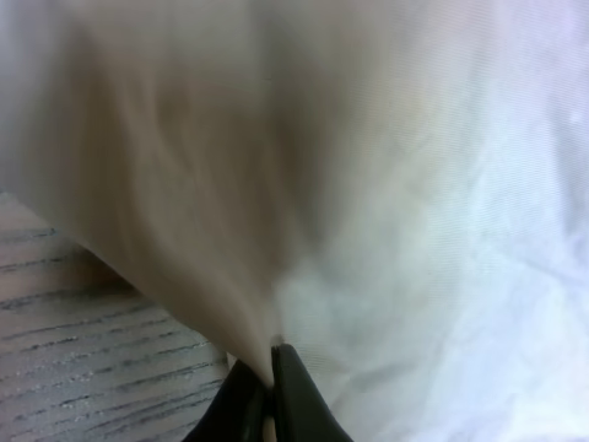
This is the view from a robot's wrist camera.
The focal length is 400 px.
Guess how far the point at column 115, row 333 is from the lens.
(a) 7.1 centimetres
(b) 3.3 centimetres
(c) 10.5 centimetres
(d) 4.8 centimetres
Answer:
c
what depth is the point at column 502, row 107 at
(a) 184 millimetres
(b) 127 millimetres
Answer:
b
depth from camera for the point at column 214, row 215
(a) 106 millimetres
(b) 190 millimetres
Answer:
a
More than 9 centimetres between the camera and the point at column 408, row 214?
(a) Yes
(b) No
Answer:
a
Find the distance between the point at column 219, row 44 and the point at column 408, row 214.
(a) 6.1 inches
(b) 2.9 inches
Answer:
b
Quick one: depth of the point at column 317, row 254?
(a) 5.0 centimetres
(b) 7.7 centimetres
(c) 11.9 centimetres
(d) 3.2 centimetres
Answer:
c
